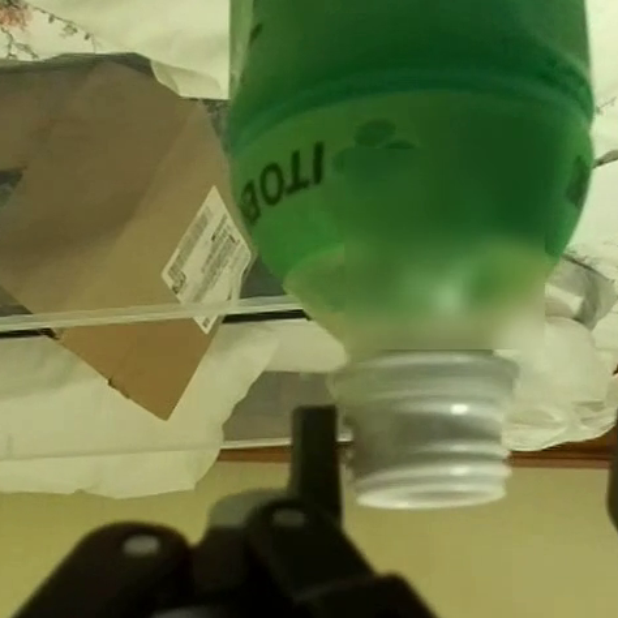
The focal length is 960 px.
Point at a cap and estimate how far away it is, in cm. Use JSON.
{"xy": [428, 428], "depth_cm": 14.6}
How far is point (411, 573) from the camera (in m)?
1.72
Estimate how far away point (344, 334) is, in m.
0.16
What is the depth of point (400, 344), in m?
0.15
